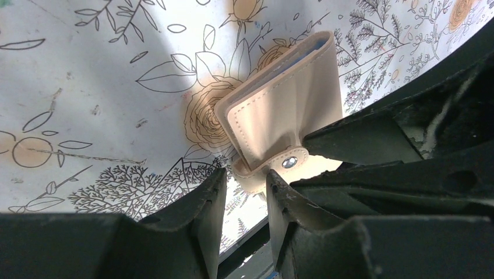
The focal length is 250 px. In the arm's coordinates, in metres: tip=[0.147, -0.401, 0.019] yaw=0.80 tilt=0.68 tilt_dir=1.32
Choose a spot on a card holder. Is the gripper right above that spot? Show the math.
Card holder: at (285, 103)
Spot straight below the gripper: (244, 173)
Error right in the image ≈ 0.021 m
Error up in the image ≈ 0.043 m
Image right, in the arm's axes = (cos(yaw), sin(yaw)) = (cos(0.80), sin(0.80)) = (0.697, 0.717)
Image up, in the arm's axes = (-sin(yaw), cos(yaw)) = (-0.717, 0.697)
Move = error right * image right + error up * image up = 0.021 * (0.697, 0.717) + 0.043 * (-0.717, 0.697) = (-0.016, 0.045) m
Goal = tip + move = (0.147, -0.401) + (-0.016, 0.045) = (0.131, -0.356) m
Distance to move = sqrt((-0.016)^2 + 0.045^2) = 0.048 m
Lined up (within 0.02 m)? 0.048 >= 0.02, so no
